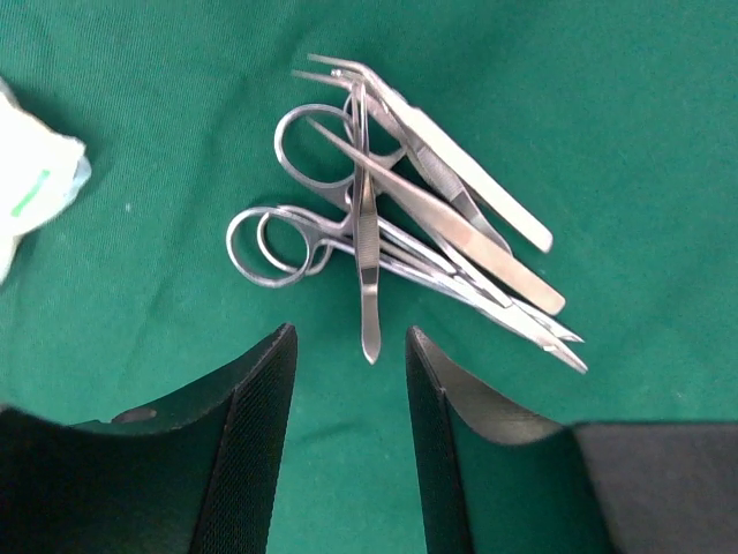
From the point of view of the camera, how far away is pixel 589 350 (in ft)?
0.67

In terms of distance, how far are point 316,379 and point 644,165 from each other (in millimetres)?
159

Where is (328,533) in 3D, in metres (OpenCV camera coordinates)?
(-0.019, 0.122, 0.216)

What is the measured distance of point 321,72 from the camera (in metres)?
0.15

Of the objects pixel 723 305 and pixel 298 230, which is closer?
pixel 298 230

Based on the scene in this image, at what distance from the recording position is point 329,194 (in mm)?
159

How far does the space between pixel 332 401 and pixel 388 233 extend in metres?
0.08

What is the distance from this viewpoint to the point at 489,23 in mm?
154

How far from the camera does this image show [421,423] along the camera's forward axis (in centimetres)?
10.5

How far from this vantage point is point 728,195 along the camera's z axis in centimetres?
19.0

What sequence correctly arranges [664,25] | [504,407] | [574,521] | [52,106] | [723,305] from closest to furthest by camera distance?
1. [574,521]
2. [504,407]
3. [52,106]
4. [664,25]
5. [723,305]

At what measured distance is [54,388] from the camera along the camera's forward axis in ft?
0.57

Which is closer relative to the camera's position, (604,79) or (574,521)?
(574,521)

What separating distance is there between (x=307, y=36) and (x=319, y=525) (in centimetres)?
20.8

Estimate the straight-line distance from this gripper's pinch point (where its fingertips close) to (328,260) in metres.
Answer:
0.04

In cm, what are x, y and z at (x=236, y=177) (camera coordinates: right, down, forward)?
(-4.6, -3.6, 15.8)

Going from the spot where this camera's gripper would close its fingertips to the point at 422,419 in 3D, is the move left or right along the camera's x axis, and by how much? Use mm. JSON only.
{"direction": "right", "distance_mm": 18}

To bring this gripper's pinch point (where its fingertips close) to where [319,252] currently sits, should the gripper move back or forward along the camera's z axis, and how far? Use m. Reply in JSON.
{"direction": "forward", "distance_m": 0.022}

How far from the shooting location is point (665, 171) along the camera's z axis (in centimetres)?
18.2

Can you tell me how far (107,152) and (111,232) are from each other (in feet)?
0.09

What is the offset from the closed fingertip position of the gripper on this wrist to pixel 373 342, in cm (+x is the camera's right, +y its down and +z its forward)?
(0.8, 0.7, 2.7)

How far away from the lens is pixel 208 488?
7.0 centimetres

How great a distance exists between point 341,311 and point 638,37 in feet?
0.49

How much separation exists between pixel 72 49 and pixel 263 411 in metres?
0.13

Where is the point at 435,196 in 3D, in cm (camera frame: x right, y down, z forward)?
(2.5, -3.0, 16.3)

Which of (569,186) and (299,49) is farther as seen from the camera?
(569,186)

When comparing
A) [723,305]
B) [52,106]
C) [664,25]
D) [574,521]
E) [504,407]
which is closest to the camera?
[574,521]
